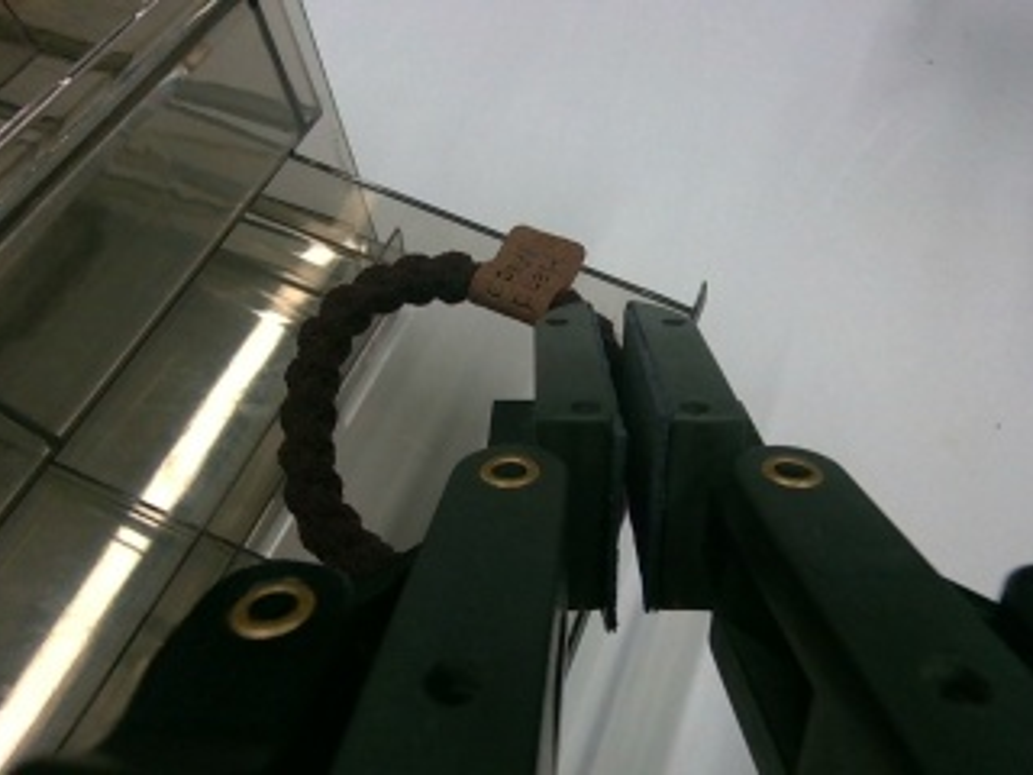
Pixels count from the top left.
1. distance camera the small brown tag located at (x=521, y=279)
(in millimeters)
103 millimeters.
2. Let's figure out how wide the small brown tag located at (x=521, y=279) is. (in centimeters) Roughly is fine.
1 centimeter.
